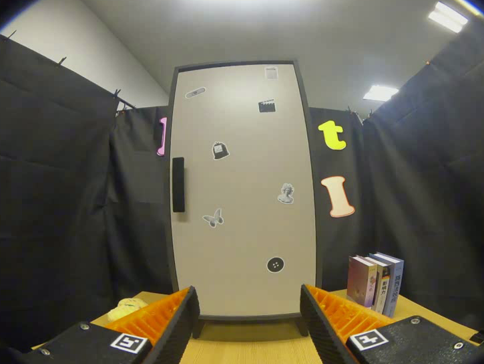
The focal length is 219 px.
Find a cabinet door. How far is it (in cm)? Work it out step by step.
Position in the image: (242, 191)
Edges: (170, 195), (313, 188)
Size in pixels = √((313 - 170)² + (195 - 188)²) = 143 px
Real size ≈ 33.3 cm
Distance from the camera = focal length · real size / size in pixels = 219 · 33.3 / 143 = 51.0 cm
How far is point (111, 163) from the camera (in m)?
1.13
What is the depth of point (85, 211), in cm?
93.6
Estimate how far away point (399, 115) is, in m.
1.00
